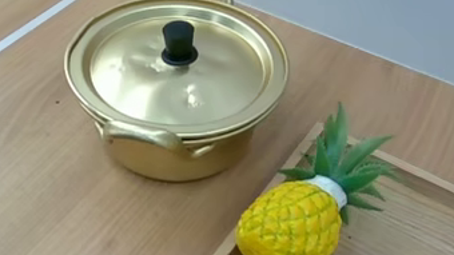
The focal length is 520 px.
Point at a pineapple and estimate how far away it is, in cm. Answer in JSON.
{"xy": [287, 232], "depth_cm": 30.9}
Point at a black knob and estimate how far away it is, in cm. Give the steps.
Position in the image: (180, 52)
Endpoints: (179, 20), (179, 64)
Span in pixels = 64 - 20 = 44 px
True span ≈ 3.2 cm
Distance = focal length * true span / span in pixels = 520 * 3.2 / 44 = 37.8 cm
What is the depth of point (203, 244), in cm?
37.8
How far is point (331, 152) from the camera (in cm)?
35.8
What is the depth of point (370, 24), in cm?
50.3
